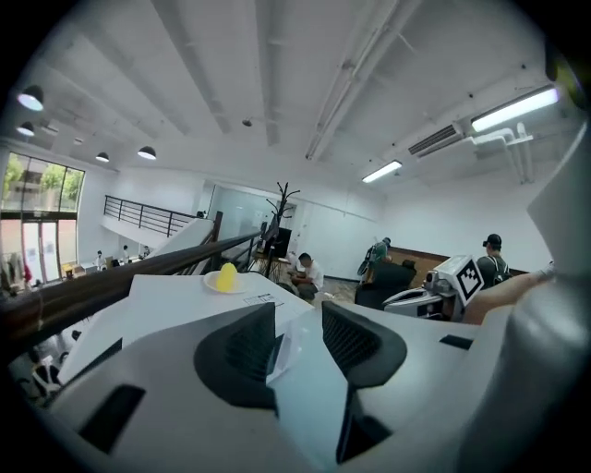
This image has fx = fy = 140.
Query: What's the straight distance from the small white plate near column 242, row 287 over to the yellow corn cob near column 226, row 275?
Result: Roughly 0.06 m
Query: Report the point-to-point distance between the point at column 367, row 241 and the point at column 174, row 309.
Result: Roughly 4.79 m
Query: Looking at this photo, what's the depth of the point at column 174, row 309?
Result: Roughly 0.21 m
